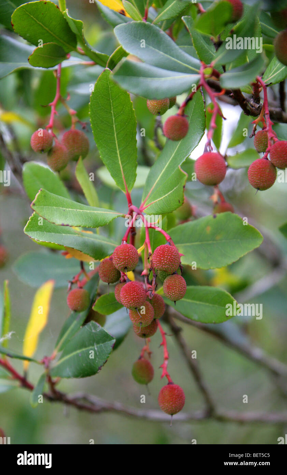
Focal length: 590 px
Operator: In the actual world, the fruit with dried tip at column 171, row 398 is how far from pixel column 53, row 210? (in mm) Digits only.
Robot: 130
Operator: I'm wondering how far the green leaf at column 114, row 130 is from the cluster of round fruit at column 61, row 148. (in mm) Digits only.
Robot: 49
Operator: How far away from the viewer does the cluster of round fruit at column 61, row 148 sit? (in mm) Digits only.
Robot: 375
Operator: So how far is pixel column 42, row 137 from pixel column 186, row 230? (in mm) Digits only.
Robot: 107
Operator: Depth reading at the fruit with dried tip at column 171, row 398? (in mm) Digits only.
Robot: 343
